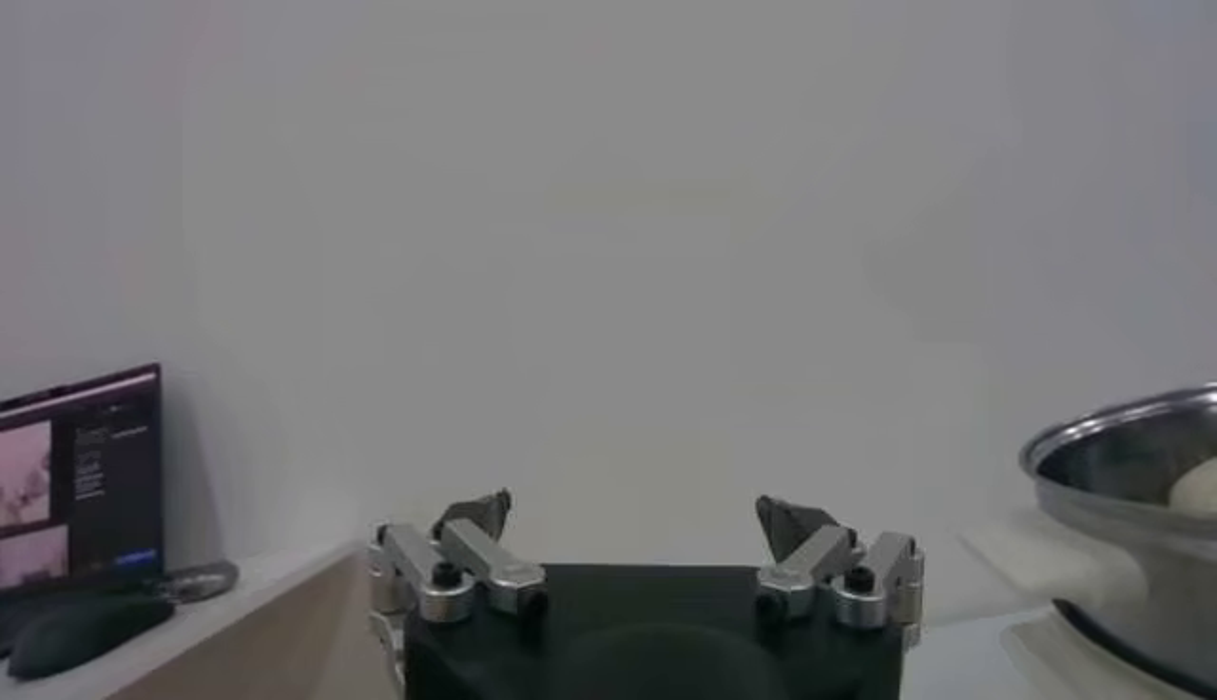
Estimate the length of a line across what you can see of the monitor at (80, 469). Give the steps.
True size ≈ 23.9 cm
Edges: (79, 382), (82, 585)
Size in pixels = sqrt((82 - 79)^2 + (585 - 382)^2) = 203 px
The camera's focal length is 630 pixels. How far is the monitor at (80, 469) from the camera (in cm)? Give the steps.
Depth = focal length * true size / size in pixels = 630 * 23.9 / 203 = 74.2 cm
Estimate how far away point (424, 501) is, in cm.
70.4
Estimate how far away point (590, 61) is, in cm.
65.7
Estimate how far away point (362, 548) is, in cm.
71.8
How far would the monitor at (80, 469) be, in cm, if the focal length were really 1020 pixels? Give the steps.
Depth = focal length * true size / size in pixels = 1020 * 23.9 / 203 = 120.1 cm
